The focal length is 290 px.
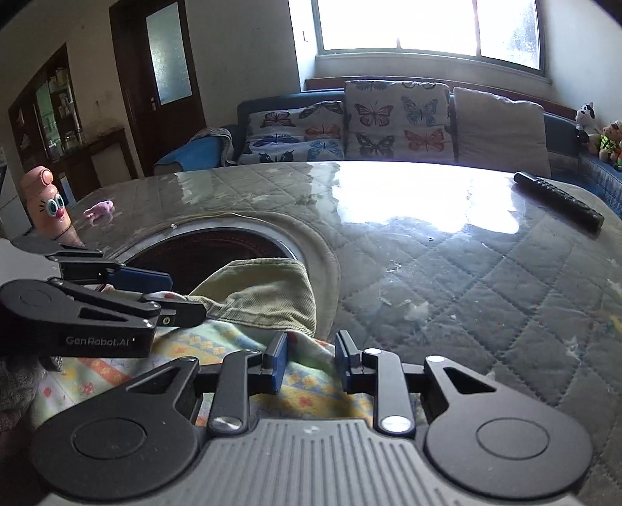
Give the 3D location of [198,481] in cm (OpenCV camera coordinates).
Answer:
(-2.0, 3.8, 3.9)

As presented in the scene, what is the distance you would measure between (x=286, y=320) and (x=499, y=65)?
271.0 cm

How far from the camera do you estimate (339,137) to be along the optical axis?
1538mm

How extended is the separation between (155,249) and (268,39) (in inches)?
73.70

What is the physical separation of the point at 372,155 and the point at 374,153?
17 millimetres

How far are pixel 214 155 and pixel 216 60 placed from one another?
33.13 inches

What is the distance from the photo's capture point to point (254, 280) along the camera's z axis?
0.733 feet

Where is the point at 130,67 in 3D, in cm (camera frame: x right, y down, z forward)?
(-164.5, -183.6, 175.7)

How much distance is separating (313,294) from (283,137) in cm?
155.9

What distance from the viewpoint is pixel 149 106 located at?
2126 millimetres

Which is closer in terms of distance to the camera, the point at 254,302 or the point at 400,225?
the point at 254,302

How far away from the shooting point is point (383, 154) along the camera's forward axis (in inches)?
57.46

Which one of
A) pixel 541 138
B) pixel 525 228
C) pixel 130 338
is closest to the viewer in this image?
pixel 130 338

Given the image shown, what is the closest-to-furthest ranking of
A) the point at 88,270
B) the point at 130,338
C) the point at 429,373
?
1. the point at 429,373
2. the point at 130,338
3. the point at 88,270

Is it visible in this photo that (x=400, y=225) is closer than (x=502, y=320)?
No

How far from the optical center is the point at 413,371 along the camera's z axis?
0.285ft

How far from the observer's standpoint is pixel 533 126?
1123 millimetres

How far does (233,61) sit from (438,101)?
1.37m

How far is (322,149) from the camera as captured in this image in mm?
1463

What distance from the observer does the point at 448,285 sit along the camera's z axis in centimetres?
20.9

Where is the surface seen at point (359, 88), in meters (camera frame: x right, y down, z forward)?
(0.277, -1.024, 1.387)

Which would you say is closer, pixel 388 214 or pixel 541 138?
pixel 388 214

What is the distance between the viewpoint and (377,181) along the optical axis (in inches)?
15.12
